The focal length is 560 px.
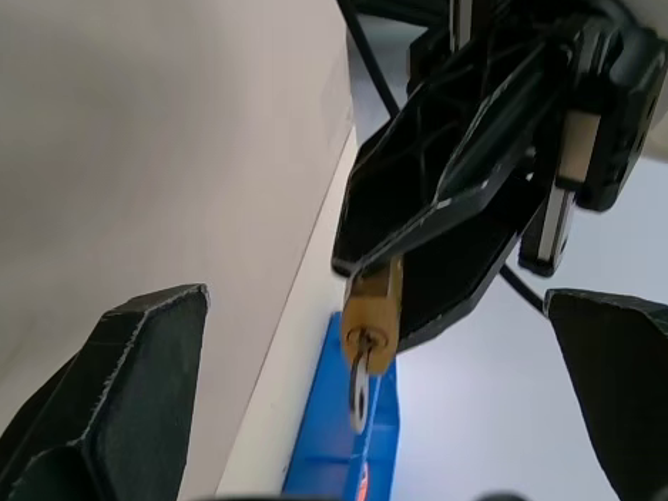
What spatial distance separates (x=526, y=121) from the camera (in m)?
0.104

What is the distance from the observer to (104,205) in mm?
189

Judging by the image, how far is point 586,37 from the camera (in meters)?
0.111

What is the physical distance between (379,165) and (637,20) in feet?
0.244

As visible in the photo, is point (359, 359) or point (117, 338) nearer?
point (117, 338)

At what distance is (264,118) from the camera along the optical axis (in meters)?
0.337

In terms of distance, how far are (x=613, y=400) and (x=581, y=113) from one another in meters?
0.062

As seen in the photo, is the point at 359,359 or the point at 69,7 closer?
the point at 359,359

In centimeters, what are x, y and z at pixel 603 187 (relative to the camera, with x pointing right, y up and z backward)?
(5.8, 1.4, -12.1)

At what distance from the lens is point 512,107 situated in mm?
101

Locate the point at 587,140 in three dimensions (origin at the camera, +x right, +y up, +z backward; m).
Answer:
(0.053, 0.023, -0.118)

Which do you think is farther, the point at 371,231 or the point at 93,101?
the point at 93,101

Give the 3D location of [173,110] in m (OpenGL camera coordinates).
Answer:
(-0.065, 0.057, -0.231)

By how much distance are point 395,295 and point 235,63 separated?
0.229 meters

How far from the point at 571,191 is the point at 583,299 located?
0.045 meters

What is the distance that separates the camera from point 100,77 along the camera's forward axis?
18.6 cm

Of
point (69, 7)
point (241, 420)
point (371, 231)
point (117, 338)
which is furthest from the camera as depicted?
point (241, 420)

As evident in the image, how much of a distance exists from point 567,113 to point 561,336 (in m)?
0.048

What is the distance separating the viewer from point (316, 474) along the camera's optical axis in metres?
0.415

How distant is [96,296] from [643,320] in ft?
0.537

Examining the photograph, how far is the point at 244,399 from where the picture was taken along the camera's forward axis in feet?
1.073

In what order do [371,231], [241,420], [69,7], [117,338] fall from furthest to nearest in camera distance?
[241,420], [69,7], [371,231], [117,338]

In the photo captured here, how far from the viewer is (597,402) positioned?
0.085 metres
